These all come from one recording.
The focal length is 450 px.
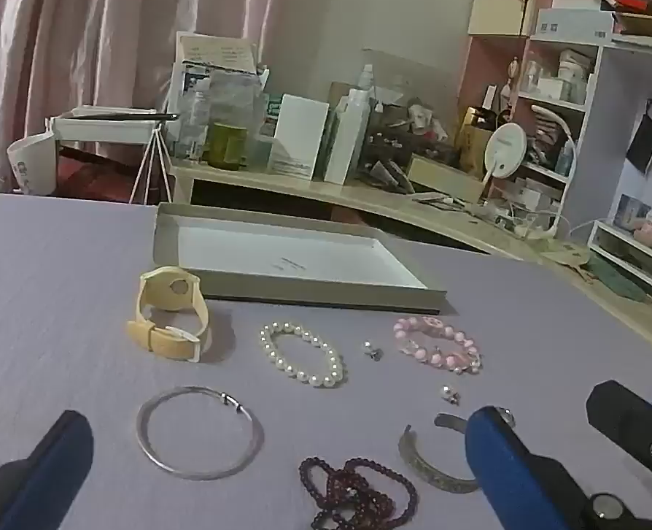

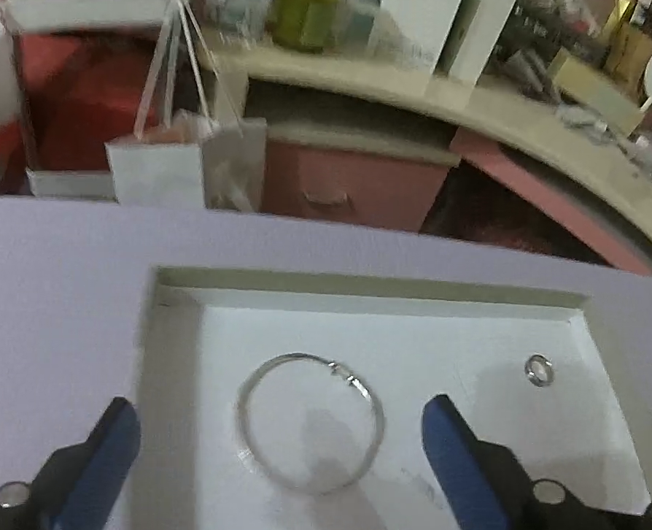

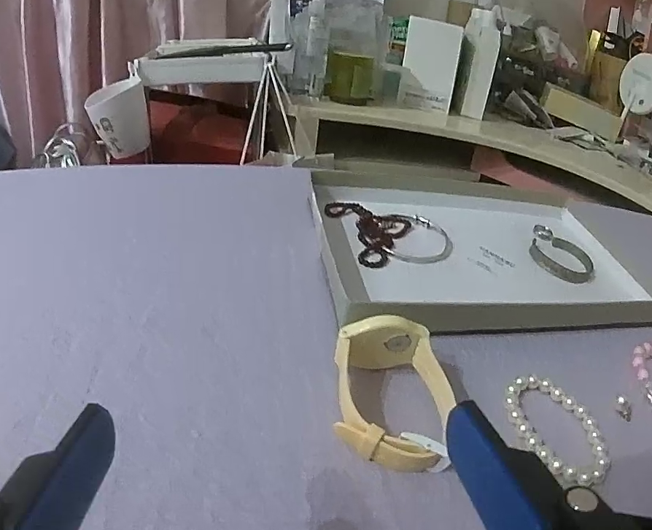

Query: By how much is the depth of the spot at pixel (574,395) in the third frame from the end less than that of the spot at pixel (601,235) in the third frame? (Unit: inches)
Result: 3.0 inches
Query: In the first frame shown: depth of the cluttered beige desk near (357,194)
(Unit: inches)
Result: 41.0 inches
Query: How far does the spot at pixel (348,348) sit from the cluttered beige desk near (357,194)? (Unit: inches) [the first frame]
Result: 28.3 inches
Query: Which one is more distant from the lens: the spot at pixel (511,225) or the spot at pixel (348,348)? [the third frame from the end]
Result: the spot at pixel (511,225)
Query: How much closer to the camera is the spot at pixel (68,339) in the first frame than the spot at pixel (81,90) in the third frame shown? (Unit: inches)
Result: 24.4 inches
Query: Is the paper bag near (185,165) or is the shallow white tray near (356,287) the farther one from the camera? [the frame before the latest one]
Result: the paper bag
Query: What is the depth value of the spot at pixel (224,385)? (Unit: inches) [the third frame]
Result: 8.7 inches
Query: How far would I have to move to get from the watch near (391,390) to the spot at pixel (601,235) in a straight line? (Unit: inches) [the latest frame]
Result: 14.9 inches
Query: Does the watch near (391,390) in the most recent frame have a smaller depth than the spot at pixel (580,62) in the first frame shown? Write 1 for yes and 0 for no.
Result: 1
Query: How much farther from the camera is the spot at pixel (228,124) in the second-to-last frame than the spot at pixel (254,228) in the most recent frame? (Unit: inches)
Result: 6.6 inches
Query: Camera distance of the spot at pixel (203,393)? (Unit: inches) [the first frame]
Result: 10.5 inches
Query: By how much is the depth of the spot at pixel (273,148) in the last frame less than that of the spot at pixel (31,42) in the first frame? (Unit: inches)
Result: 4.7 inches
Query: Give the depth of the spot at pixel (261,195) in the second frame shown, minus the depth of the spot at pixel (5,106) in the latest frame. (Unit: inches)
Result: -8.2 inches
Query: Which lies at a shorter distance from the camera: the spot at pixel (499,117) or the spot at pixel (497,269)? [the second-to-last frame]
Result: the spot at pixel (497,269)
